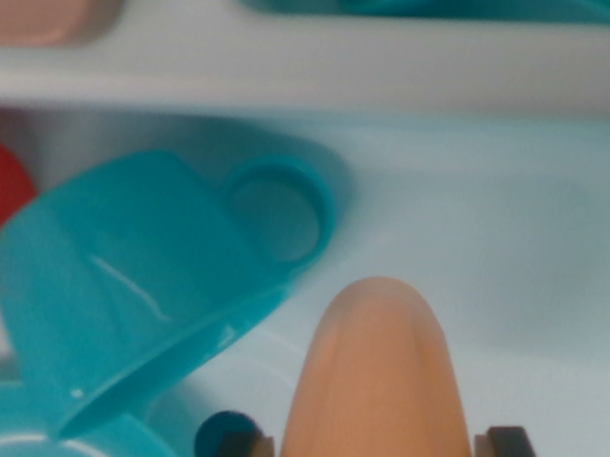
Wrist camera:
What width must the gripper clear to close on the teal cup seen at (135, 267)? 7.3 centimeters
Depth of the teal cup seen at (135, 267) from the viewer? 19.9 centimeters
